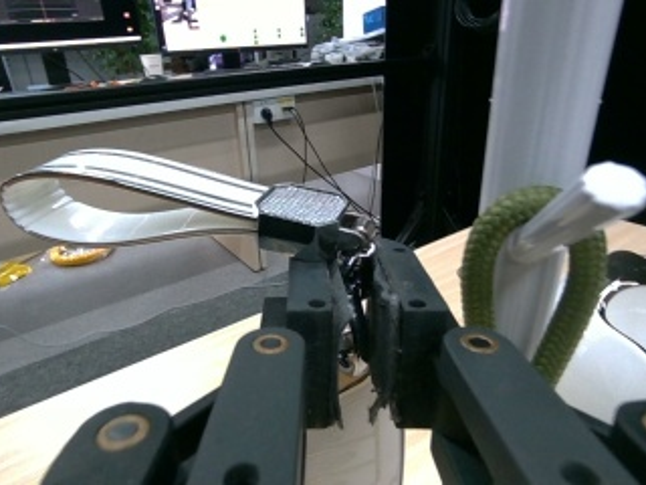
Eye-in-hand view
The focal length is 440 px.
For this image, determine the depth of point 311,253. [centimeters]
10.1cm
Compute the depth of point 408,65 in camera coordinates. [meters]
1.390m
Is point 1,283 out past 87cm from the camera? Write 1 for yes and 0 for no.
1
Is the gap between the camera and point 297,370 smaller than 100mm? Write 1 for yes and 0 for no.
1
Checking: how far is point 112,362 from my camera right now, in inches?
52.0in
